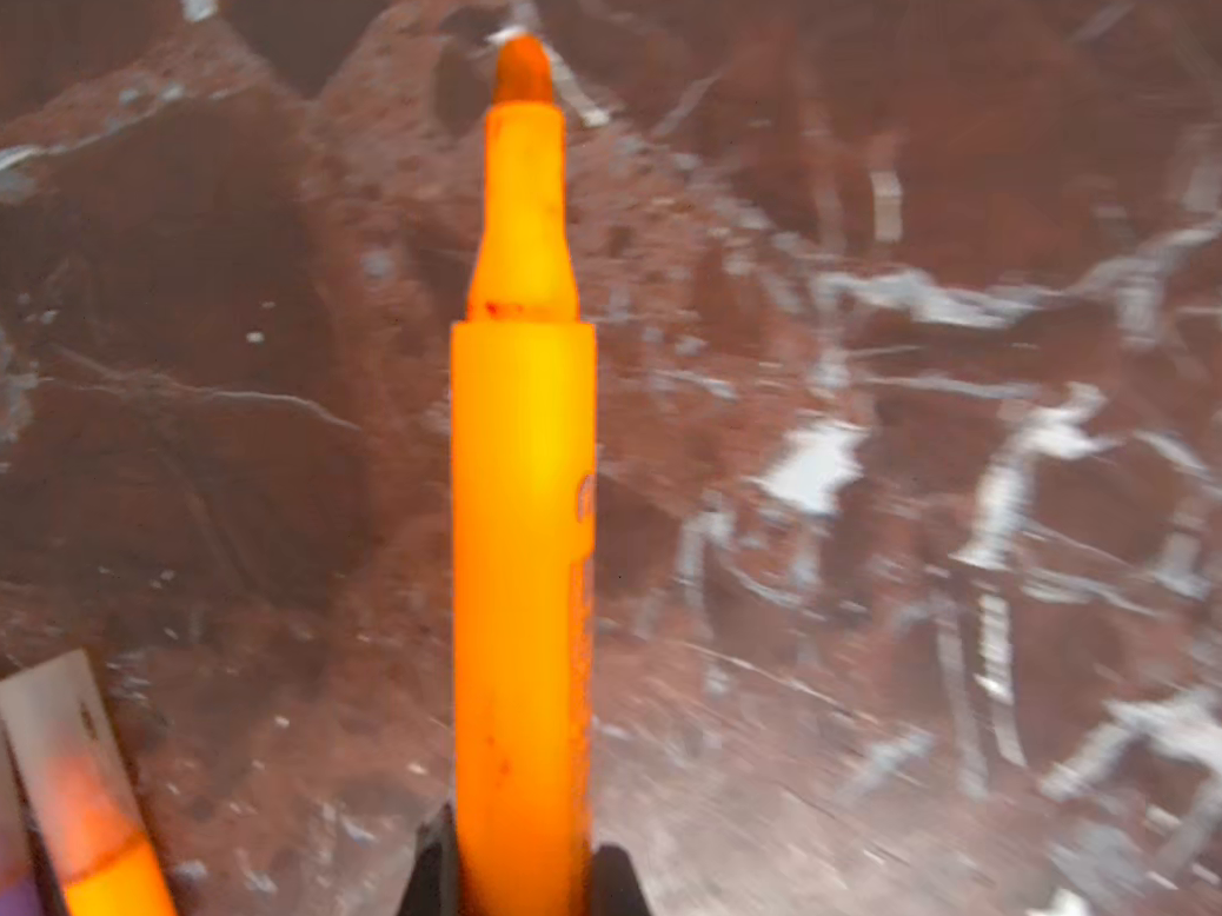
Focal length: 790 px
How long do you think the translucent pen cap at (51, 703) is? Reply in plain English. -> My estimate is 3.4 cm.
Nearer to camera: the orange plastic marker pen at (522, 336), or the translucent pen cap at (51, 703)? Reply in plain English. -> Pretty sure it's the orange plastic marker pen.
